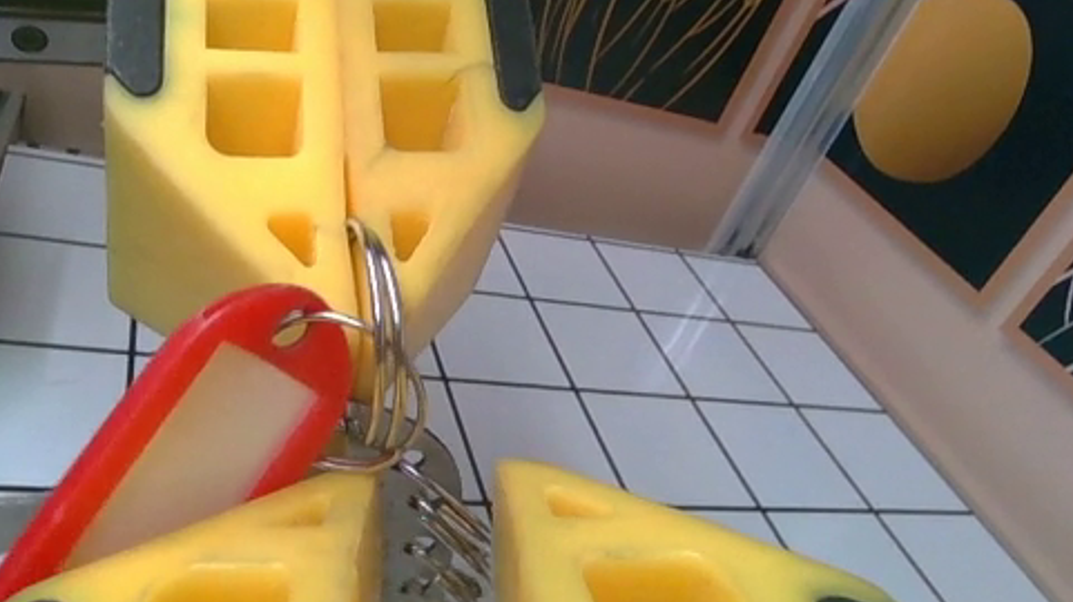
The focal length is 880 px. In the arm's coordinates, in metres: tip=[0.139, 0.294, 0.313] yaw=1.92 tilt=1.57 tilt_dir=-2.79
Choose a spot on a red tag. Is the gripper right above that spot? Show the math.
Red tag: pixel (228, 415)
Going straight down, the gripper lands: below the image
Error right in the image ≈ -0.023 m
Error up in the image ≈ -0.003 m
Image right, in the arm's axes = (cos(yaw), sin(yaw)) = (cos(1.92), sin(1.92)) = (-0.342, 0.940)
Image up, in the arm's axes = (-sin(yaw), cos(yaw)) = (-0.940, -0.342)
Move = error right × image right + error up × image up = -0.023 × (-0.342, 0.940) + (-0.003) × (-0.940, -0.342) = (0.011, -0.021) m
Target = tip + move = (0.139, 0.294) + (0.011, -0.021) = (0.150, 0.273) m
Length of the move = √(0.011² + (-0.021)²) = 0.024 m
Lined up (within 0.02 m)? 0.024 ≥ 0.02, so no
